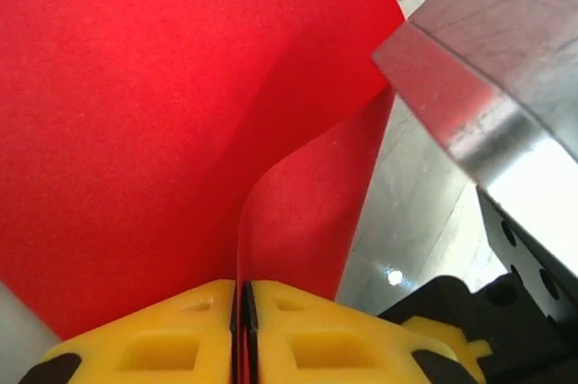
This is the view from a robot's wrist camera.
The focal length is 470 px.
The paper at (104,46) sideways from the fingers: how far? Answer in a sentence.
The lateral shift required before the jaws line up with the paper at (104,46) is 0.022 m left.
